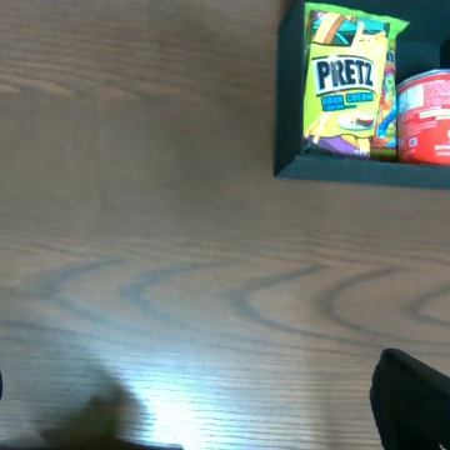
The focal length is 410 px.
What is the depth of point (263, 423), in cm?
42.2
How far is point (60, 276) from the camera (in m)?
0.43
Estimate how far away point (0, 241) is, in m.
0.43
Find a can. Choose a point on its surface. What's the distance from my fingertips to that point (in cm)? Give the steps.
Where the fingertips would meet: at (180, 369), depth ≈ 9.5 cm
Can: at (434, 126), depth ≈ 40.1 cm
Forward = object depth - fingertip depth = 40.1 - 9.5 = 30.6 cm
Right of the fingertips ≈ 25.0 cm
Down from the fingertips ≈ -13.2 cm
Distance = √(forward² + right² + down²) = √(30.6² + 25.0² + (-13.2)²) = 41.7 cm
